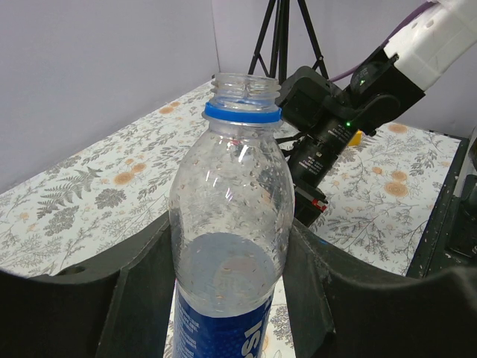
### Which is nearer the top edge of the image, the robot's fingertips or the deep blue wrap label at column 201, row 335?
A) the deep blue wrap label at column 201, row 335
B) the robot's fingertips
B)

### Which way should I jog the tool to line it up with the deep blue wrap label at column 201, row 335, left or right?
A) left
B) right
A)

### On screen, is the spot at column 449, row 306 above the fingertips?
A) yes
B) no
B)

